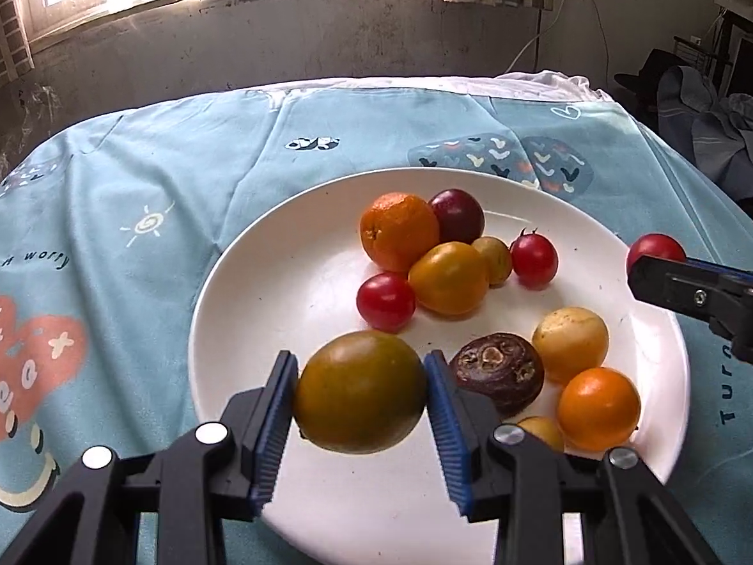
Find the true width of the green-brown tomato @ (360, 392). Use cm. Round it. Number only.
4
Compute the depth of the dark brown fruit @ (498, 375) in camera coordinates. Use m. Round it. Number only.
0.16
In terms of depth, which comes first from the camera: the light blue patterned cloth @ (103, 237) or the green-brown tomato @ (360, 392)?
green-brown tomato
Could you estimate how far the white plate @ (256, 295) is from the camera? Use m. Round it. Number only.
0.21
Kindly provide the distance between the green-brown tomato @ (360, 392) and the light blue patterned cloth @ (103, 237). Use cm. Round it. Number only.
25
